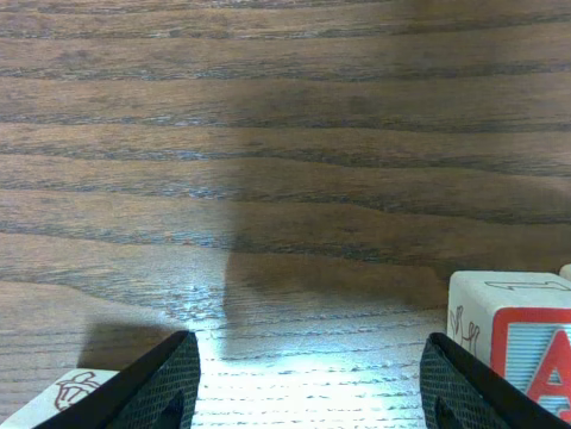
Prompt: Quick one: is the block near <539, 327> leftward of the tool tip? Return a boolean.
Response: false

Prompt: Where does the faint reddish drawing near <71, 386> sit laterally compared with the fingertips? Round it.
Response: Compared with the fingertips, the faint reddish drawing near <71, 386> sits off to the side by 7 cm to the left.

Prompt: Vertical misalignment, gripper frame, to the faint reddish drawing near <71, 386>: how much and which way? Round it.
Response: Measured in the wrist cam image, the faint reddish drawing near <71, 386>'s vertical distance from the end effector's aim line is 2 cm down.

